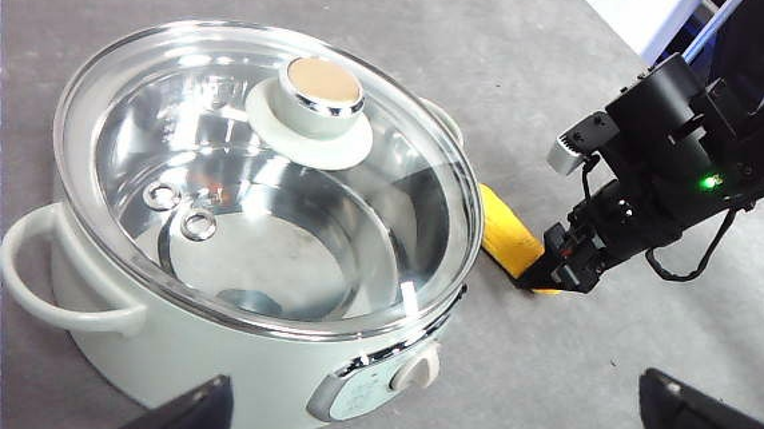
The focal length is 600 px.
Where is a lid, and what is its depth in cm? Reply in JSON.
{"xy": [269, 174], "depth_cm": 45.1}
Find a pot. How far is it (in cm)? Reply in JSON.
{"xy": [162, 349], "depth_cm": 29.8}
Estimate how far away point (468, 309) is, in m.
0.526
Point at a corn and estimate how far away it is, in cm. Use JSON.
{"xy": [504, 230], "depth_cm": 55.6}
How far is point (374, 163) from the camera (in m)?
0.449
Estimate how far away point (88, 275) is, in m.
0.286
